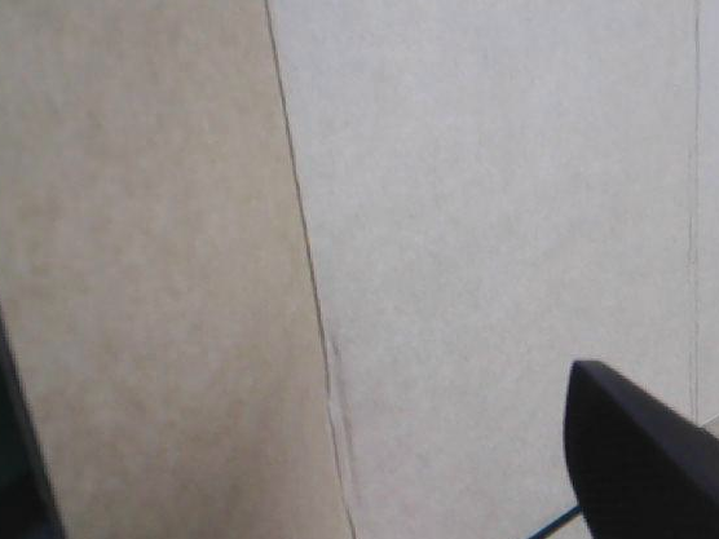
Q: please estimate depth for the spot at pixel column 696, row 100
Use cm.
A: Depth: 26.9 cm.
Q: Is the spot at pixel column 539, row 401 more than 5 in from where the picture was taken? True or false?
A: True
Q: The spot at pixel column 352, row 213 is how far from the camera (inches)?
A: About 7.3 in from the camera.
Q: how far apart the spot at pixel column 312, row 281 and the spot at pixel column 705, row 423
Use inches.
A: Estimated: 9.5 in.
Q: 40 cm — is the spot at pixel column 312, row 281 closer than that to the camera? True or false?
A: True
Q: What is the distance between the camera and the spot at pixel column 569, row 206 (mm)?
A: About 237 mm.
